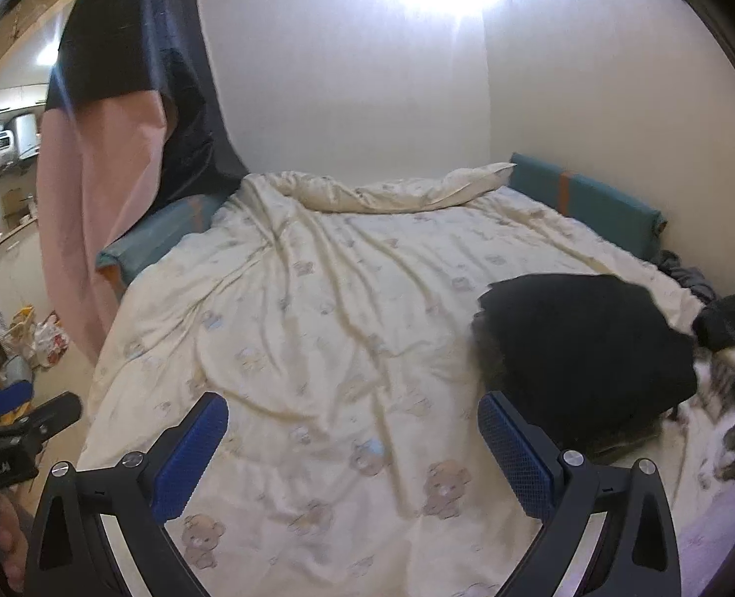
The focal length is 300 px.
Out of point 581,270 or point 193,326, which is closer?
point 193,326

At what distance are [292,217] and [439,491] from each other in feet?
2.995

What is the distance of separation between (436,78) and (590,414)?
1782mm

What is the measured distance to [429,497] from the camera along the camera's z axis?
0.918ft

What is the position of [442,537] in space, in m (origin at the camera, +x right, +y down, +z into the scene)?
(0.081, 0.246, 0.235)

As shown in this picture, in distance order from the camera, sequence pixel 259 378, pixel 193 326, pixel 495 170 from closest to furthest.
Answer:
pixel 259 378 < pixel 193 326 < pixel 495 170

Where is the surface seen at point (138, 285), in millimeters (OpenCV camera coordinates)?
(-475, -32, 503)

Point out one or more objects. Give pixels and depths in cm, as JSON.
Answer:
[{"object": "bear-print quilt", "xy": [316, 326], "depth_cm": 55.5}, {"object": "pants", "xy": [583, 345], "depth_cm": 27.4}]

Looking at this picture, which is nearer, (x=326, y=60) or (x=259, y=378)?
(x=259, y=378)

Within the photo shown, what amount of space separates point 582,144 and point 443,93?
33.81 inches

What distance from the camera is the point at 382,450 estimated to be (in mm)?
338

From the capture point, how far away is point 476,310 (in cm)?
54.3

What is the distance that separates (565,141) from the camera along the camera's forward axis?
3.330ft

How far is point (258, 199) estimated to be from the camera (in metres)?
1.022

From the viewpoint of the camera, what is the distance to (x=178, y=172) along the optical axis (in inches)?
32.51

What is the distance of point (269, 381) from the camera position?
442mm

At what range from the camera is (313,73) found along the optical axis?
1.276m

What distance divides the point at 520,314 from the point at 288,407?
33.4 centimetres
